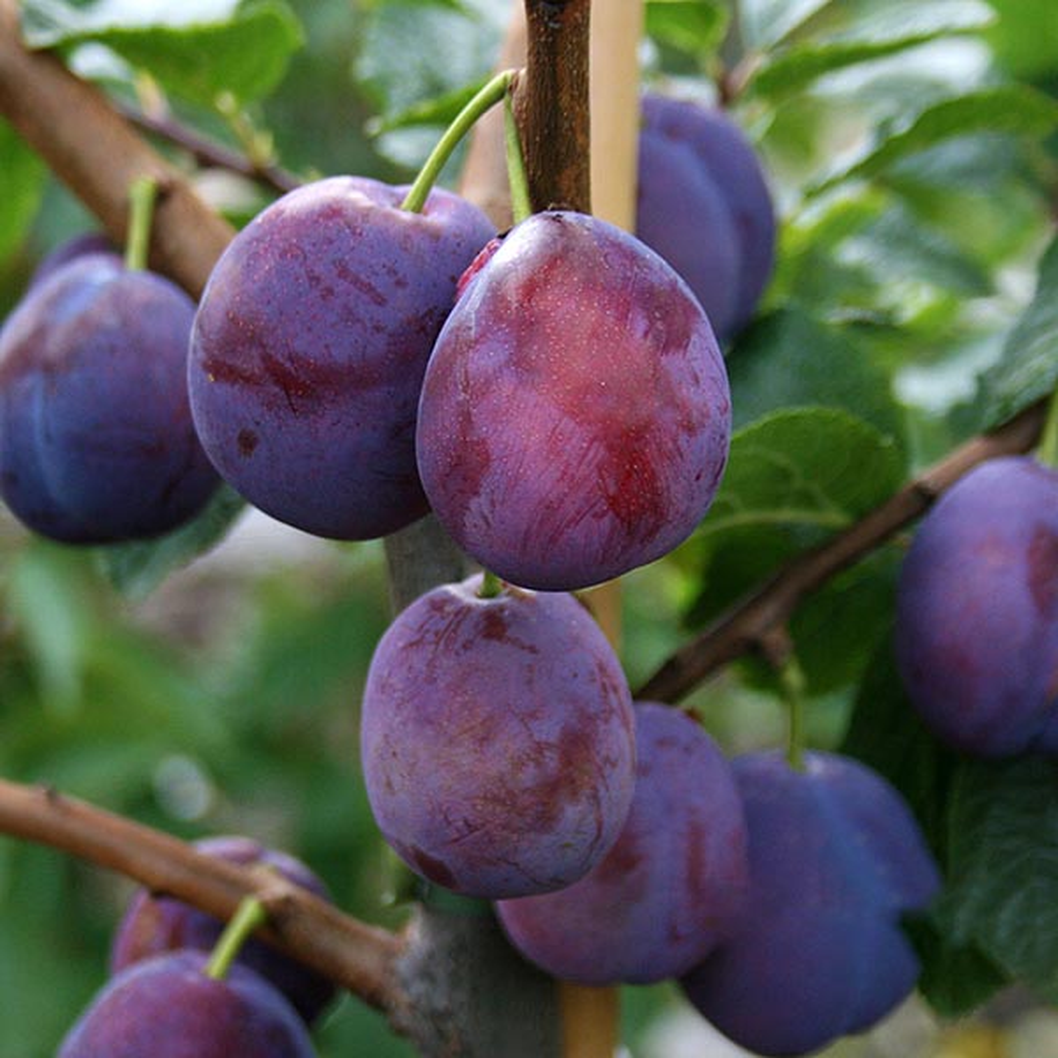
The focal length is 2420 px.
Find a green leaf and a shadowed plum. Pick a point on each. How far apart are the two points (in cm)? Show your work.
Green leaf: pixel (808, 372), depth ~ 42.6 cm
Shadowed plum: pixel (572, 406), depth ~ 28.5 cm
Offset in the image plane ~ 4.6 cm
Depth offset = 42.6 - 28.5 = 14.1 cm
Straight-line distance = sqrt(offset in the image plane**2 + depth offset**2) = sqrt(4.6**2 + 14.1**2) = 14.8 cm
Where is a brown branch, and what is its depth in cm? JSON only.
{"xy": [827, 561], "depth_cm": 39.8}
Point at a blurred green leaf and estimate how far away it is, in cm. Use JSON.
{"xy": [170, 547], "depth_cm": 43.9}
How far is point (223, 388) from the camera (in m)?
0.308
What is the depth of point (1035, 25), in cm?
49.9
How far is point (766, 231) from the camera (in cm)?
43.1
